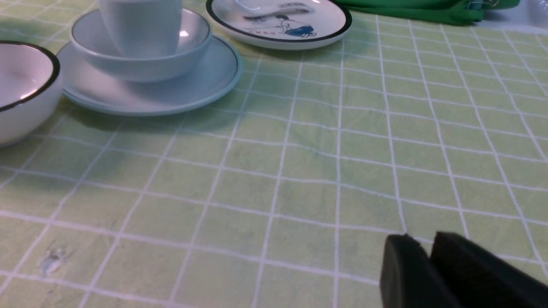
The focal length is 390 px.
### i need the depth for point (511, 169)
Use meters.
0.355 m or so.

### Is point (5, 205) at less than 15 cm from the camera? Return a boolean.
False

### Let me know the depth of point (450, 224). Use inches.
That's 11.8 in.

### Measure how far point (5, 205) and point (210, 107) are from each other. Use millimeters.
It comes to 184 mm.

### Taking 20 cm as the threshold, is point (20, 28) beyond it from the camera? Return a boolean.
True

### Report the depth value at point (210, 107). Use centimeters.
That's 37.9 cm.

